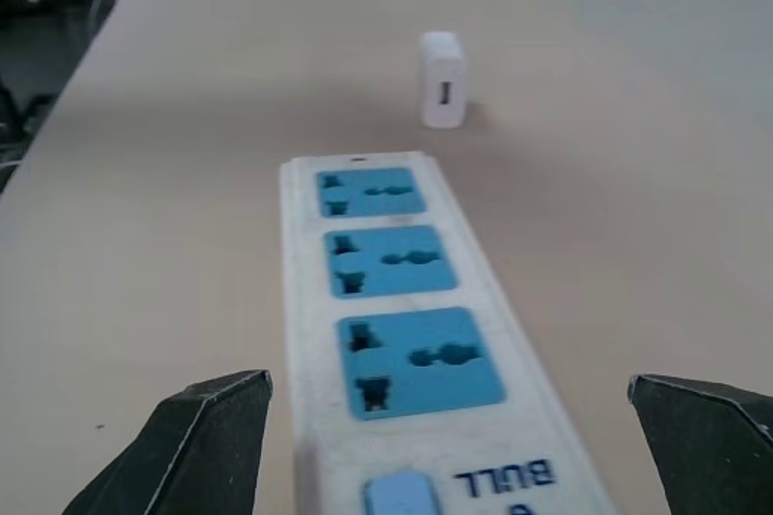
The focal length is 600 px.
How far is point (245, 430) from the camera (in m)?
0.089
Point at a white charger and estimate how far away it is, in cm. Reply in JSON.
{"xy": [440, 53], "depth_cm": 30.0}
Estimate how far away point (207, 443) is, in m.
0.072
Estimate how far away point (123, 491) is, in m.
0.062
